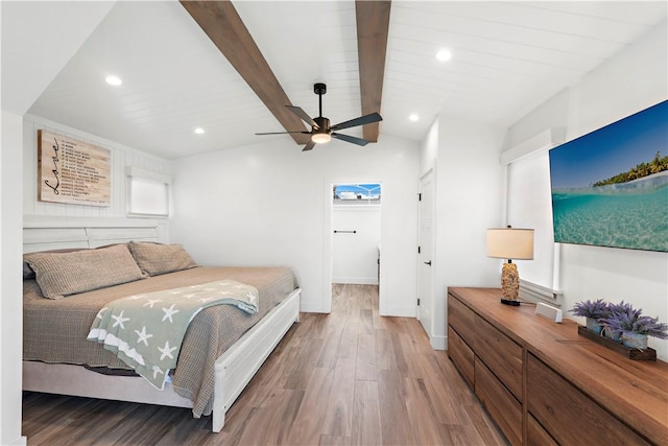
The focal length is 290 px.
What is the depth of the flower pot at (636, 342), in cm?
134.4
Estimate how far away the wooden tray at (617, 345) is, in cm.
135.9
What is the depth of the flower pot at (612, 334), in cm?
144.6
